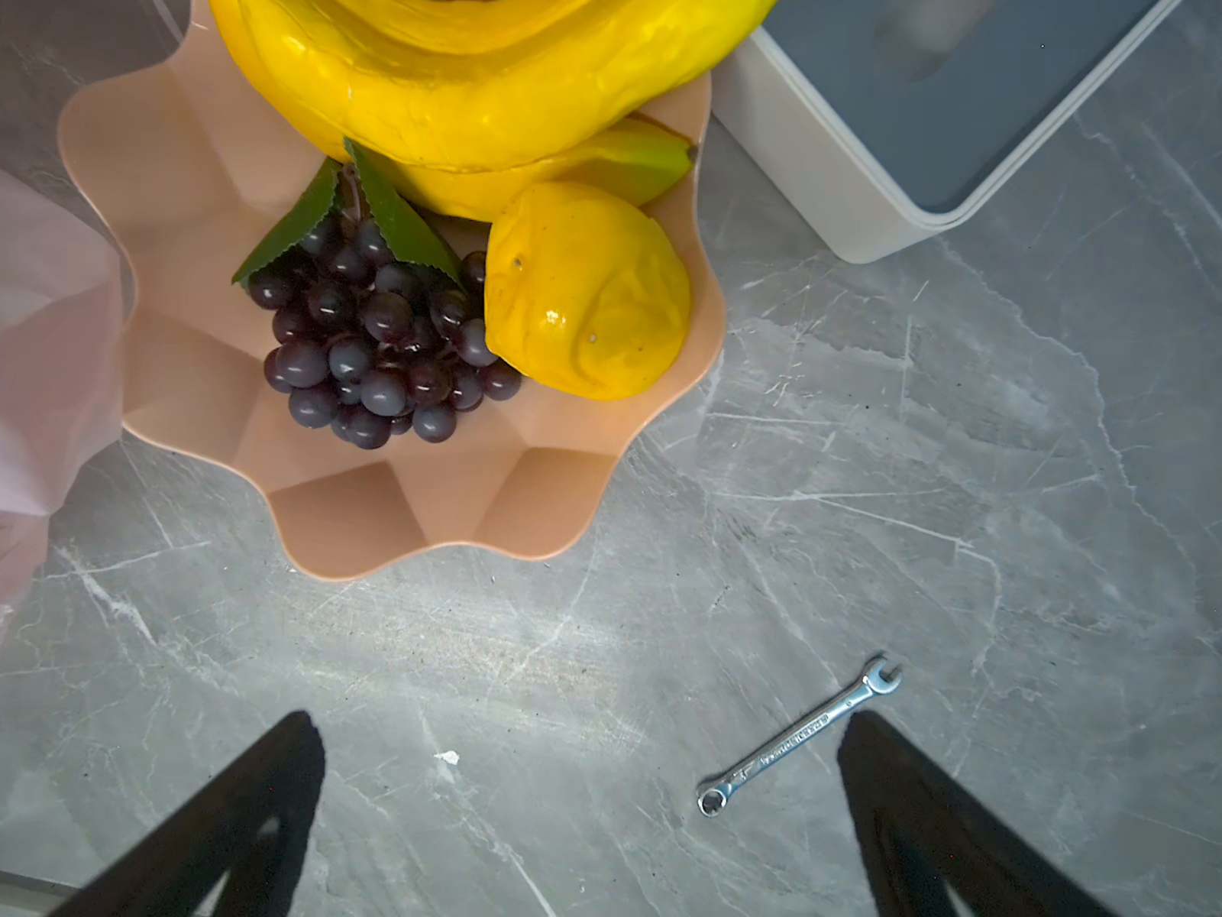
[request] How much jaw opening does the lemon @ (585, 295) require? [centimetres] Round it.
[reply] 8 cm.
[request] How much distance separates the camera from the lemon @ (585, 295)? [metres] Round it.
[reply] 0.17 m.
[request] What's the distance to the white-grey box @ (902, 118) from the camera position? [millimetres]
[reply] 203 mm.
